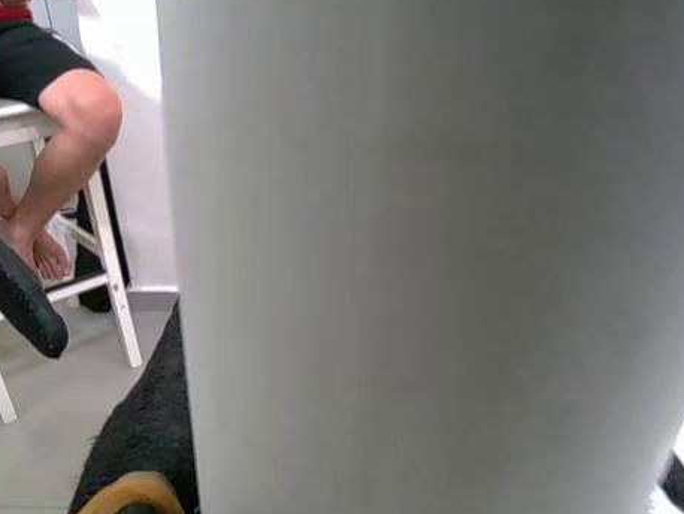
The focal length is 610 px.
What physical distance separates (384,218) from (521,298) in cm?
1.3

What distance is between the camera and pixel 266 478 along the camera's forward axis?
0.061 m

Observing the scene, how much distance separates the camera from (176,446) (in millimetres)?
71

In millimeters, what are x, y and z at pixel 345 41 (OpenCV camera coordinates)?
(0, -15, 43)

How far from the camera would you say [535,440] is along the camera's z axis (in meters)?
0.056

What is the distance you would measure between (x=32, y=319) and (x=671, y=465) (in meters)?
0.269

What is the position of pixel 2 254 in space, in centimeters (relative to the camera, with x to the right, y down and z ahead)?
(-15.7, -0.1, 26.8)

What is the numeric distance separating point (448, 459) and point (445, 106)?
1.26 inches

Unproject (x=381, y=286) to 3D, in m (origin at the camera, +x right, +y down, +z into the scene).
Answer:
(0.003, 0.002, 0.049)

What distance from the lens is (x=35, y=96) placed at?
1.052m

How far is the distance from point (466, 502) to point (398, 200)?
31 mm

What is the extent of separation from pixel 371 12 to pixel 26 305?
27.5cm

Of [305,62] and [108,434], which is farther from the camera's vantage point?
[108,434]

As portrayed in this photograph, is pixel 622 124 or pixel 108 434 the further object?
pixel 108 434

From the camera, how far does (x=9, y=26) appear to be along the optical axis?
1091 mm

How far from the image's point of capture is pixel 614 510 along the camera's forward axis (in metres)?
0.064

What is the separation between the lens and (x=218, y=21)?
1.83 inches

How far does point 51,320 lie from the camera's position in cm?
27.7

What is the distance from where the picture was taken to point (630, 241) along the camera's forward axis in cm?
4.8

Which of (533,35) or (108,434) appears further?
(108,434)
